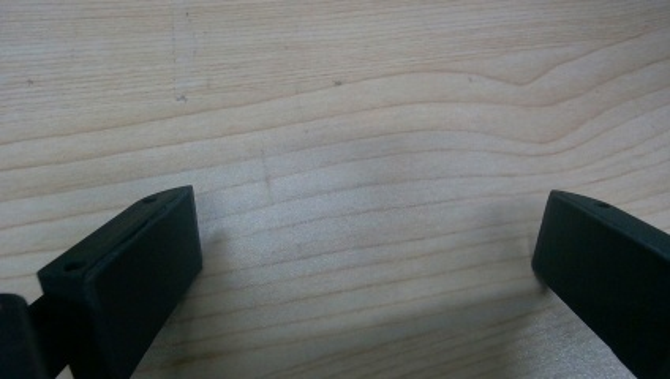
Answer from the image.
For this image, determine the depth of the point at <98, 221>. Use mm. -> About 104 millimeters.
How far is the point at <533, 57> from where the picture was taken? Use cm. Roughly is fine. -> About 13 centimeters.
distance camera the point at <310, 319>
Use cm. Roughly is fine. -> That's 9 centimeters.
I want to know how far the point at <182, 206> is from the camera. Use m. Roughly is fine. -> Maybe 0.08 meters.
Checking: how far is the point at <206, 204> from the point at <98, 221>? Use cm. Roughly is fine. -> Looks like 3 centimeters.
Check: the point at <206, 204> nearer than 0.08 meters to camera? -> No.
